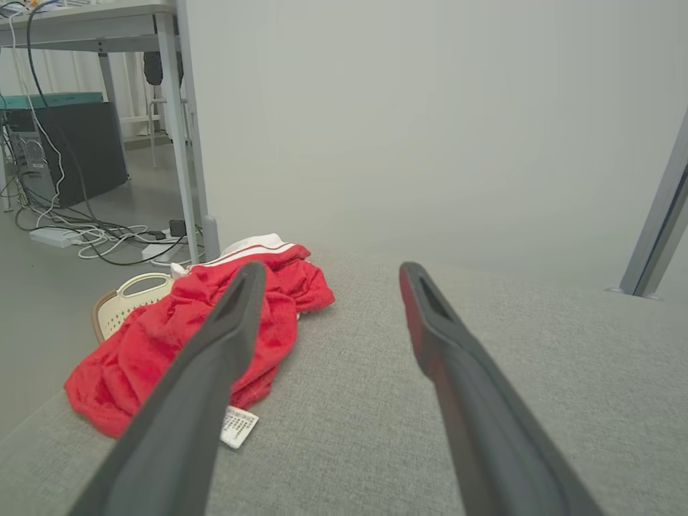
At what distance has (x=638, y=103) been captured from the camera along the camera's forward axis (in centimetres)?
55.4

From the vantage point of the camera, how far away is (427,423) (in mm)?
243

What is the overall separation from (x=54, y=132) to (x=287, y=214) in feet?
4.483

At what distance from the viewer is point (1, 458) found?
0.725 feet

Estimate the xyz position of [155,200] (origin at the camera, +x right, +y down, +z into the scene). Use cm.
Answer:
(-97.1, -29.4, 178.5)

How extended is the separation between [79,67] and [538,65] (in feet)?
10.534

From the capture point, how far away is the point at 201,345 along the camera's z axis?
0.074m

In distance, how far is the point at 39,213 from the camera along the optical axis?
1.639 meters

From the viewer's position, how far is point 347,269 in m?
0.450

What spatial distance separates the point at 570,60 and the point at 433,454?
2.122ft

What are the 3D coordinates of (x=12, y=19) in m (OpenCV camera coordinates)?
(-1.043, -0.751, 1.018)

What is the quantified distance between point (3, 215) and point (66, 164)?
455mm

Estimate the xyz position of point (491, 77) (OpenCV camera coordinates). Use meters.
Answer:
(0.261, -0.320, 0.611)

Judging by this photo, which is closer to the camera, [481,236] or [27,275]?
[481,236]

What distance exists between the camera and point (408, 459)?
221mm

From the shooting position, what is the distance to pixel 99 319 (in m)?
0.728

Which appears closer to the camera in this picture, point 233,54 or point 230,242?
point 233,54

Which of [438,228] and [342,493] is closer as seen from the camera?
[342,493]

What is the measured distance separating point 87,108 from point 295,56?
147.8 cm

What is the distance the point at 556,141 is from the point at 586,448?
1.834 feet

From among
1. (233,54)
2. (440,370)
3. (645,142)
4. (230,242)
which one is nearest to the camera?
(440,370)

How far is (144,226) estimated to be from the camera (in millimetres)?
1474

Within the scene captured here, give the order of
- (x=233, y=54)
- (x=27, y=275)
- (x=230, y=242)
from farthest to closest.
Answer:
(x=27, y=275) > (x=230, y=242) > (x=233, y=54)
